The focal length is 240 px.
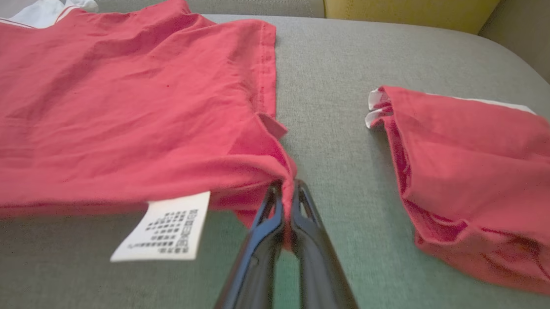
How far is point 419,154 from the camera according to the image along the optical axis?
5.48 inches

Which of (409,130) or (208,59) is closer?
(409,130)

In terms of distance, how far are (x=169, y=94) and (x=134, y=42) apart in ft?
0.292

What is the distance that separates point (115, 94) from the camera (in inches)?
8.57

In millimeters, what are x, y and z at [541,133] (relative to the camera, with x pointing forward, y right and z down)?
(162, 191, -16)

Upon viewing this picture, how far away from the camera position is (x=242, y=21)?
272mm

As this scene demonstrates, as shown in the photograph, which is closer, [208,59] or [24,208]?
[24,208]

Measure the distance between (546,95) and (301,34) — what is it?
29.3 cm

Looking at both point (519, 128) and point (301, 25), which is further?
point (301, 25)

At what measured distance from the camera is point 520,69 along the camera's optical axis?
0.956 feet

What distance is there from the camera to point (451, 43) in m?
0.325

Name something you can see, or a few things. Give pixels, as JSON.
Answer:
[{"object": "white care label", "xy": [165, 228]}]

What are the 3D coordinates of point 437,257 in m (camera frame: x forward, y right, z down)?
(0.146, 0.103, 0.066)

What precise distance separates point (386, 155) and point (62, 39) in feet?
1.140

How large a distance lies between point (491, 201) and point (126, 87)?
283 millimetres

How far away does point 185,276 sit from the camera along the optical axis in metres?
0.147

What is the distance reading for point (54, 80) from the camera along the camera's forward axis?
222mm

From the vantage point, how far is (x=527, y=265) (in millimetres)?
123
